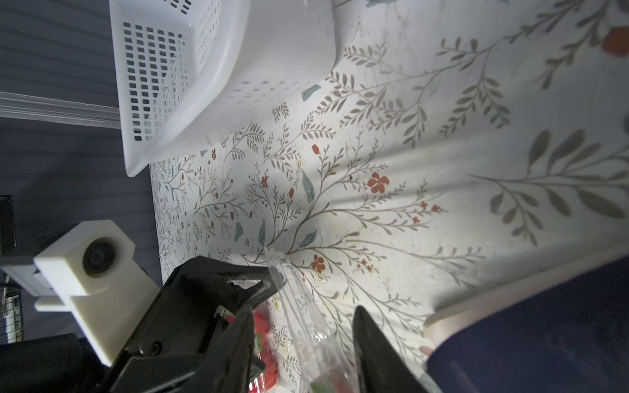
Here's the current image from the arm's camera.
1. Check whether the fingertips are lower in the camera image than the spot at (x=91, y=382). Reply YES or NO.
NO
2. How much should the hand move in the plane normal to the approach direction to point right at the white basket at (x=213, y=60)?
1.5 in left, 3.6 in up
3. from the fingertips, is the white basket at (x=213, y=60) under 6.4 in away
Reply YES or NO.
YES
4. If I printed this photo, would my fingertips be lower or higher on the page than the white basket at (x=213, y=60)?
lower
